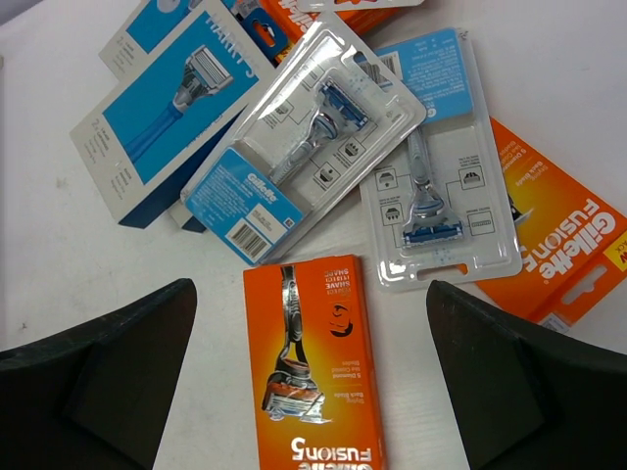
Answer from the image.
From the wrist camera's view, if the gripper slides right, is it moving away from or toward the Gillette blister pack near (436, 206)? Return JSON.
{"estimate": "toward"}
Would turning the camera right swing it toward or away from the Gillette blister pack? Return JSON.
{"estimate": "toward"}
